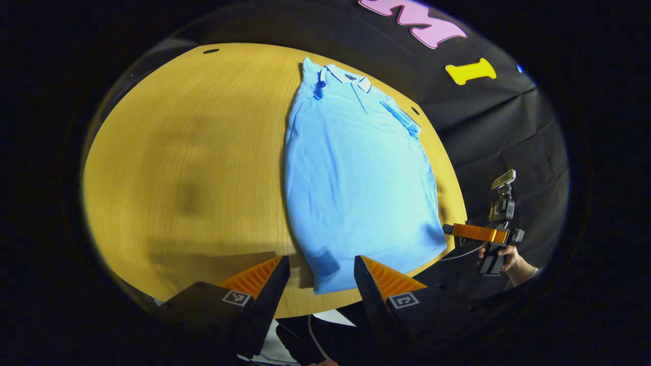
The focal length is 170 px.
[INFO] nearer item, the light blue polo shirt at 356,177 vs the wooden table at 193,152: The wooden table
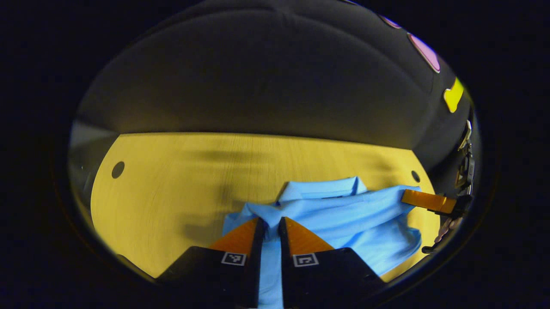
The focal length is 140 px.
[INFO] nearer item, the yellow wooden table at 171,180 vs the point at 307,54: The point at 307,54
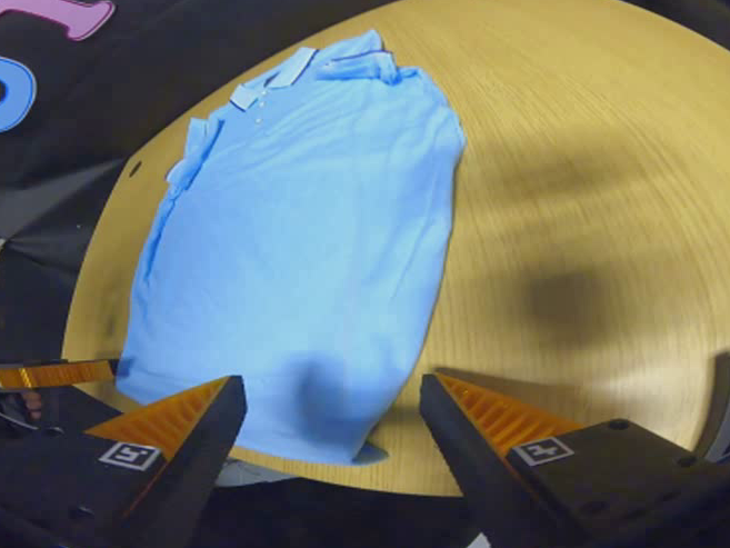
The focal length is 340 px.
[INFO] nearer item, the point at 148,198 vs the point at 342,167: The point at 342,167
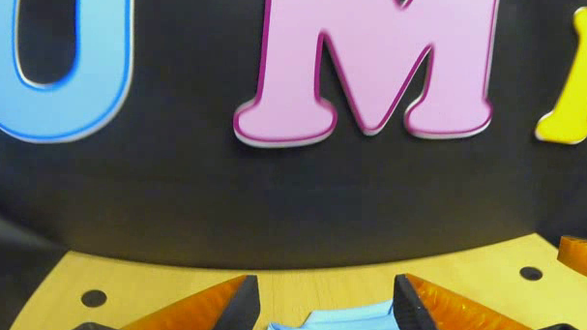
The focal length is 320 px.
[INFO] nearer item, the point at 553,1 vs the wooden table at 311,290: The point at 553,1
